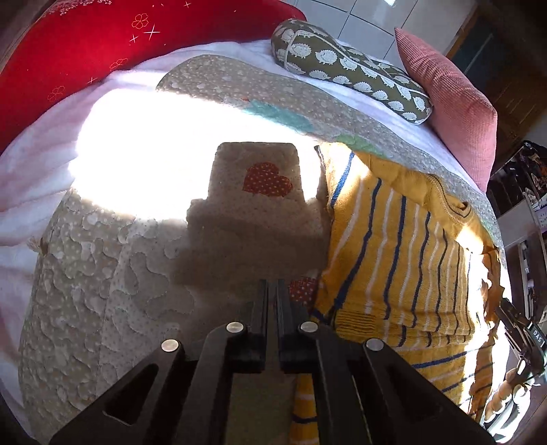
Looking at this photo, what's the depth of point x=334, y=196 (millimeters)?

The camera is 182 millimeters from point x=334, y=196.

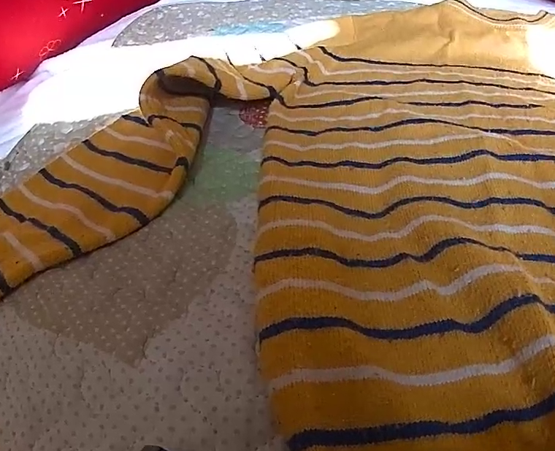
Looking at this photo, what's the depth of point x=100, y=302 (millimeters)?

The camera is 193 millimeters from point x=100, y=302.

